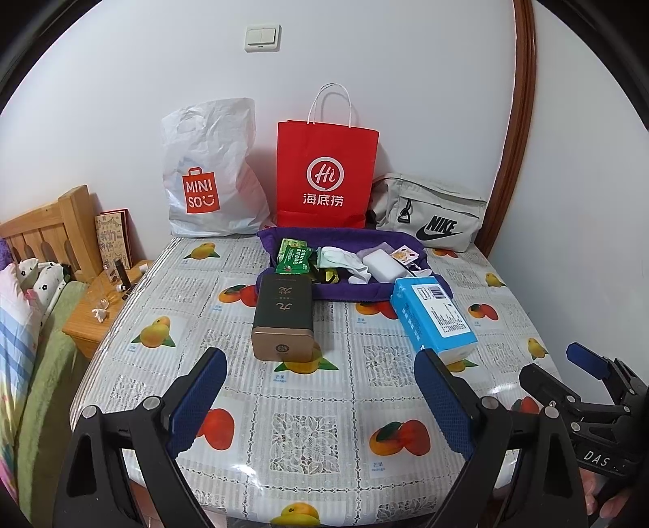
### Could you estimate how far the fruit-print tablecloth located at x=304, y=423 is from the camera?
27cm.

### Give the depth of the green packet located at x=294, y=260 relative to the camera.
45cm.

### Looking at this photo, what's the depth of the dark tin box located at x=284, y=315?
33cm.

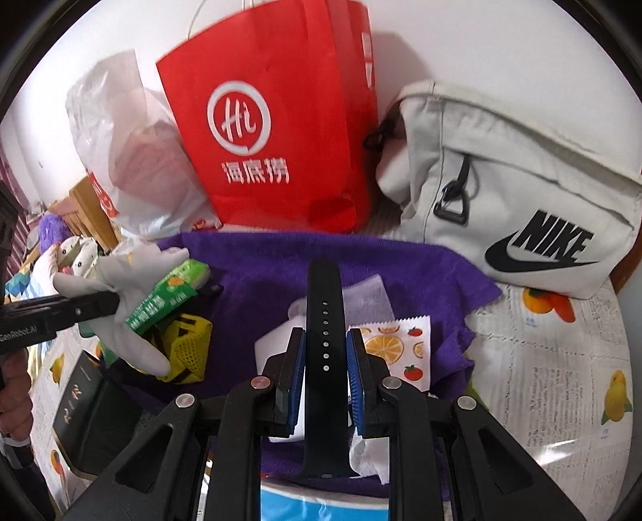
### Could you estimate how far the black watch strap located at x=324, y=321 is from the camera?
13cm.

### Give the depth of the surface at x=490, y=342 relative to the camera.
18cm.

### Looking at this photo, what's the depth of the surface at x=436, y=142?
18cm.

